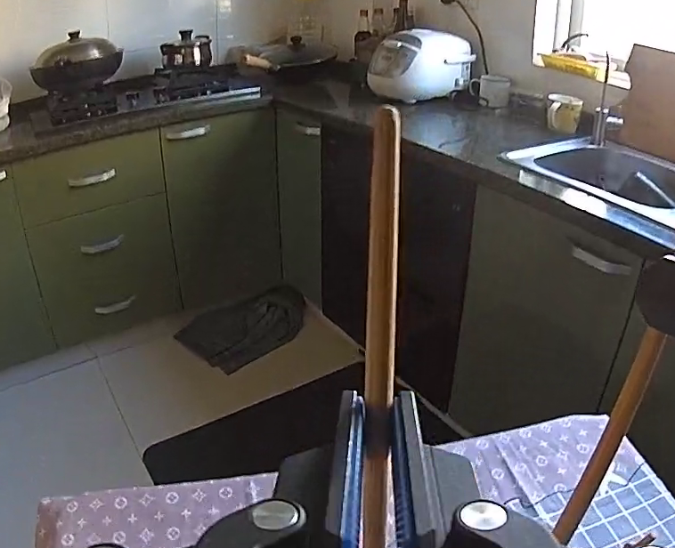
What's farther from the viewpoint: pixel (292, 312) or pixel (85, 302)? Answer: Pixel (292, 312) is deeper.
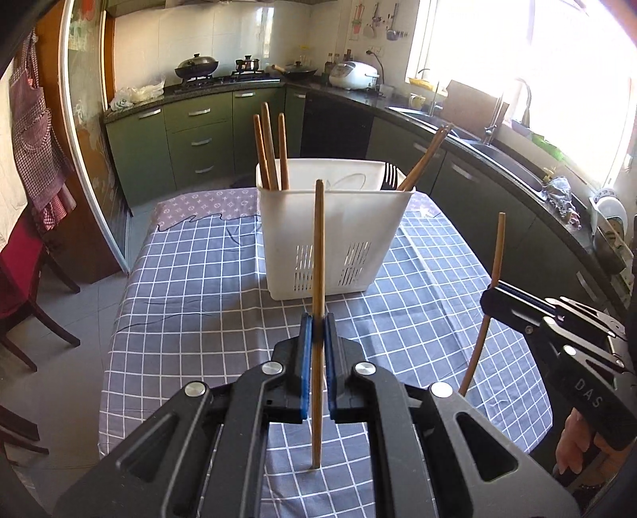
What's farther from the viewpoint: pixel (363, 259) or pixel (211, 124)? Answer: Pixel (211, 124) is deeper.
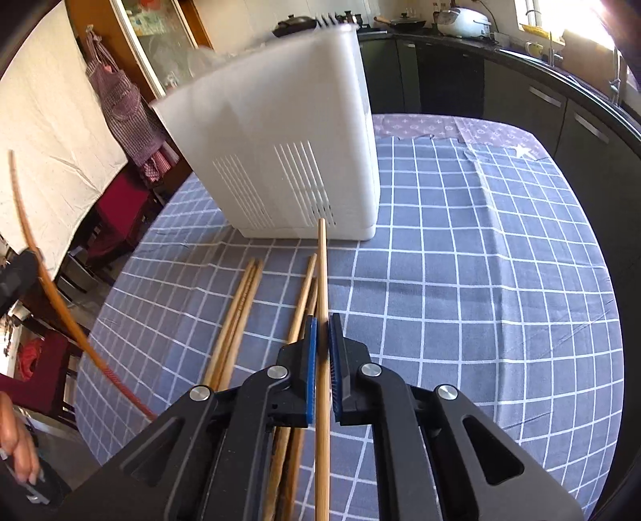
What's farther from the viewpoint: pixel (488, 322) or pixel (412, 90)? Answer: Pixel (412, 90) is deeper.
